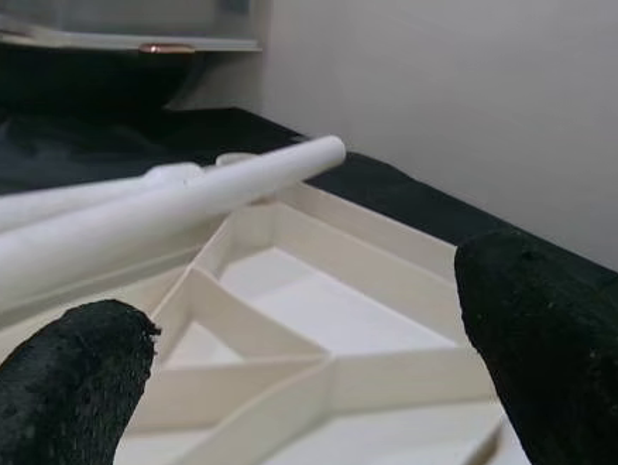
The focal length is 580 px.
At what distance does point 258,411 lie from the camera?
0.22 metres

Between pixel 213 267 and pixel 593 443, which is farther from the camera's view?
pixel 213 267

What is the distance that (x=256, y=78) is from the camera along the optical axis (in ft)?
2.51

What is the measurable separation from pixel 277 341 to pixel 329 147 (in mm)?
222

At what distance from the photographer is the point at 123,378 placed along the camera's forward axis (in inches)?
3.41

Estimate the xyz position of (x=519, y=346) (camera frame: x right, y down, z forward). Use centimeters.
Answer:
(3.1, 1.7, 8.3)

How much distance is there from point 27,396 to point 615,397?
2.66 inches

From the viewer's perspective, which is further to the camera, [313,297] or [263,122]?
[263,122]

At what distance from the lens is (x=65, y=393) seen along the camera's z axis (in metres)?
0.07

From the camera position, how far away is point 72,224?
295 mm

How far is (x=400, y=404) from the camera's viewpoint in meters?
0.26

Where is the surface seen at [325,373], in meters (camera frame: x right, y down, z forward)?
(0.007, 0.064, 0.248)

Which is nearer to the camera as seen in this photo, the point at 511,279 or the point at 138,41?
the point at 511,279

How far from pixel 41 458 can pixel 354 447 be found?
0.19 meters

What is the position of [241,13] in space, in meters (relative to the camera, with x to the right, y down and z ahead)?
(-0.086, -0.277, 0.732)

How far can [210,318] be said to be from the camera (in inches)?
11.88

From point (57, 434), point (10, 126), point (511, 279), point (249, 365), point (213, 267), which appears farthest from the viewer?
point (10, 126)

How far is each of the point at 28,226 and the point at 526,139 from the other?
1.419 ft

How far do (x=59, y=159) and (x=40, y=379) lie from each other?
0.49m

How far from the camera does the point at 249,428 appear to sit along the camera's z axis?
21.7cm

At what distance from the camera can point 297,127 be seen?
0.73 m

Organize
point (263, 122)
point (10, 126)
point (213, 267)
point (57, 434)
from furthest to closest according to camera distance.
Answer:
1. point (263, 122)
2. point (10, 126)
3. point (213, 267)
4. point (57, 434)

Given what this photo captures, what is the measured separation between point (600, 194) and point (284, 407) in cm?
38.3
